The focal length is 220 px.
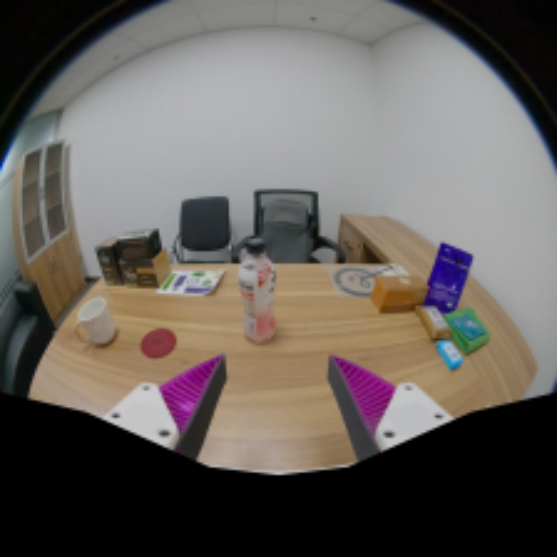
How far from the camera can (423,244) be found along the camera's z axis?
0.992 metres

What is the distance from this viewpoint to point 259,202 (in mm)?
1345

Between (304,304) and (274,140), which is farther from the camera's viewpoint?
(274,140)

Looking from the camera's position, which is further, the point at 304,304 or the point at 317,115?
the point at 317,115

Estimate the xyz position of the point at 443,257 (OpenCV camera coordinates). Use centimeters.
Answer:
(46.2, -5.7, 47.6)

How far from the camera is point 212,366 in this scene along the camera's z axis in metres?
0.129

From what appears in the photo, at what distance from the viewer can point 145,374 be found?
33.5 centimetres

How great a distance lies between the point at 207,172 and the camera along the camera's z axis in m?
1.557

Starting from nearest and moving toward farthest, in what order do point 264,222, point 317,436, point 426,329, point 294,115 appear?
point 317,436 → point 426,329 → point 264,222 → point 294,115

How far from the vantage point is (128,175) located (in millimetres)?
1454

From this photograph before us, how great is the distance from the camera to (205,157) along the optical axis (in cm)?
148.8

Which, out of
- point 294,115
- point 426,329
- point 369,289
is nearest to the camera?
point 426,329

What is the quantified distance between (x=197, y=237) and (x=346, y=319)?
1307mm

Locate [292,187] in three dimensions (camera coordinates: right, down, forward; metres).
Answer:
(0.108, -0.733, 1.665)

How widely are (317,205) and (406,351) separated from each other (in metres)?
1.152

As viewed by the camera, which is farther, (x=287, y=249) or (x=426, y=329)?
(x=287, y=249)

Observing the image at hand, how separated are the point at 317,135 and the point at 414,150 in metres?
0.773

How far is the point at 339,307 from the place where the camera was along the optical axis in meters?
0.544

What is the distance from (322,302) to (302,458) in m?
0.397

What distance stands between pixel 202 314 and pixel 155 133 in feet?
5.811

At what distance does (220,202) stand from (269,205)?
16.49 inches

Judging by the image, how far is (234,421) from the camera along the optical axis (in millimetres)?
282

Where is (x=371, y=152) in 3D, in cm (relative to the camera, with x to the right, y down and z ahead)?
(79.2, -106.6, 150.8)
